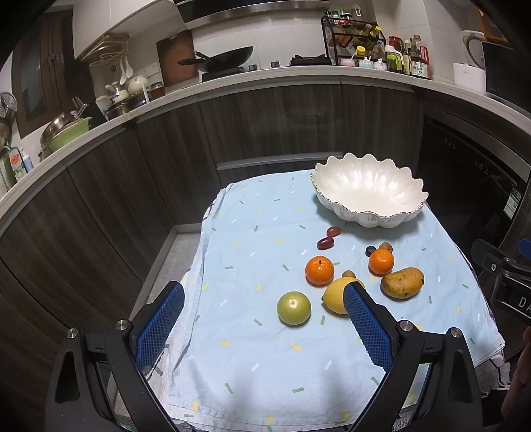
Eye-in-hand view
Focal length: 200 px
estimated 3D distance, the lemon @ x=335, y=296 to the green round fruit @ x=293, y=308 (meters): 0.058
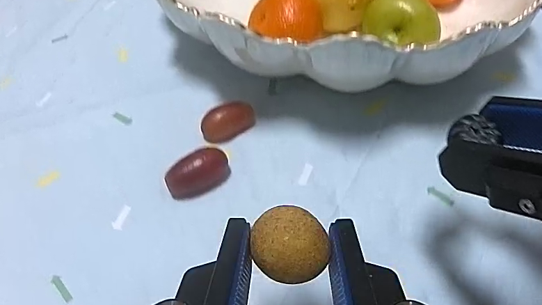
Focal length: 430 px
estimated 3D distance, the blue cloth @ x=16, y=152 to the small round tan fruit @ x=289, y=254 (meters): 0.208
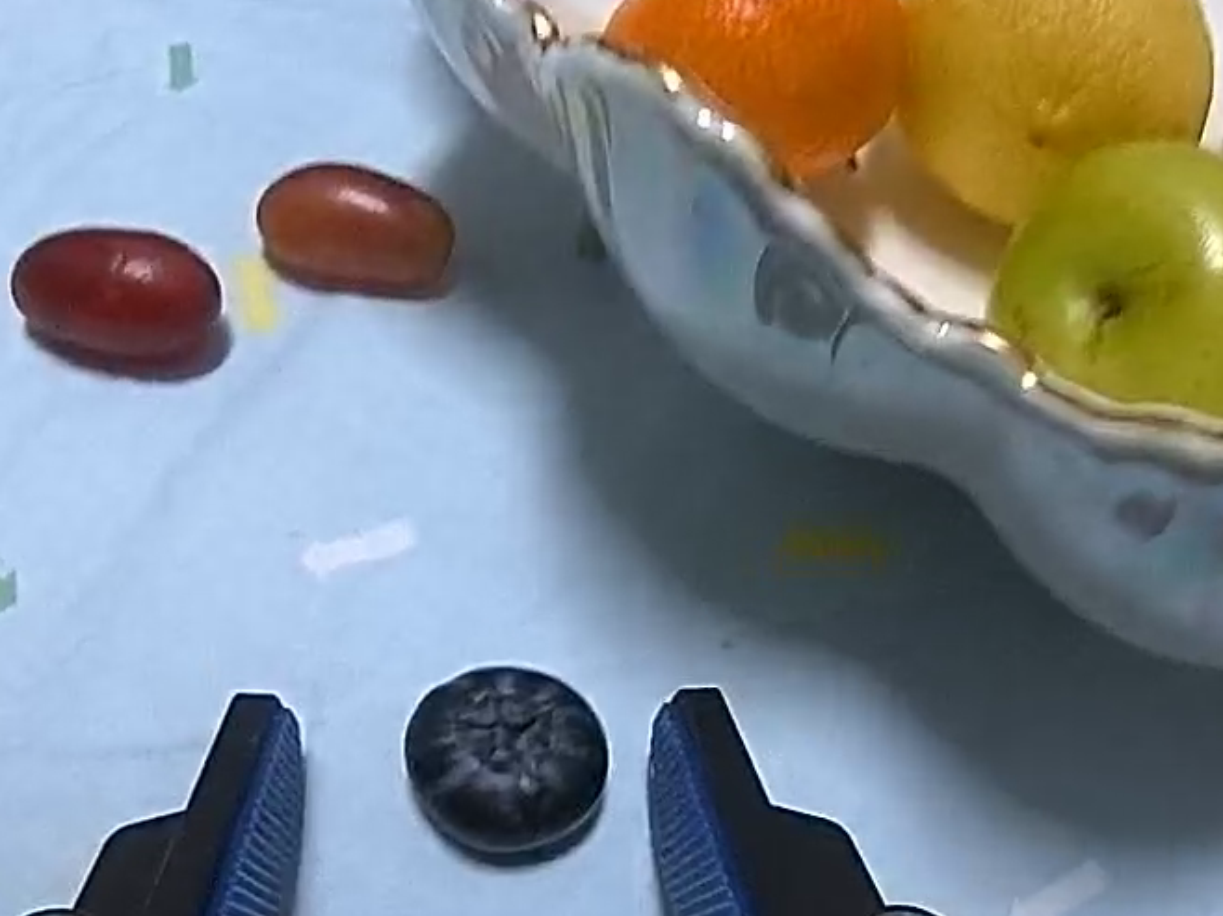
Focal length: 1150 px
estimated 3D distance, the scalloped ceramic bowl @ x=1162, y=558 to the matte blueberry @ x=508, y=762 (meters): 0.068
